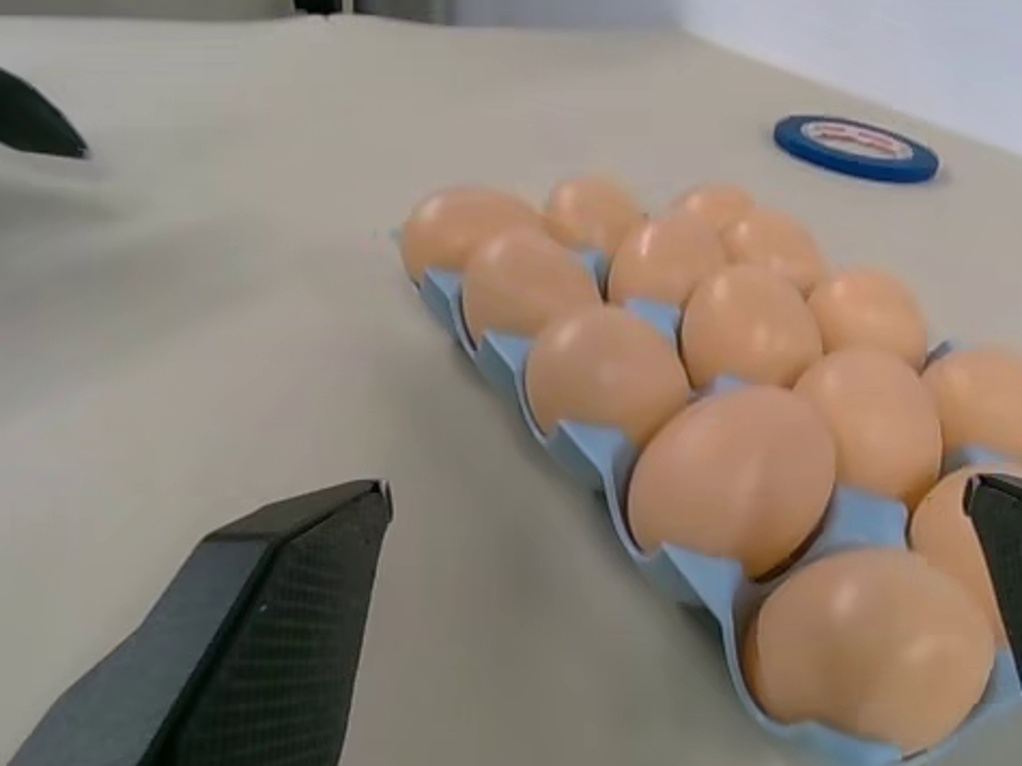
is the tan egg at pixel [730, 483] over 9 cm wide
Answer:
No
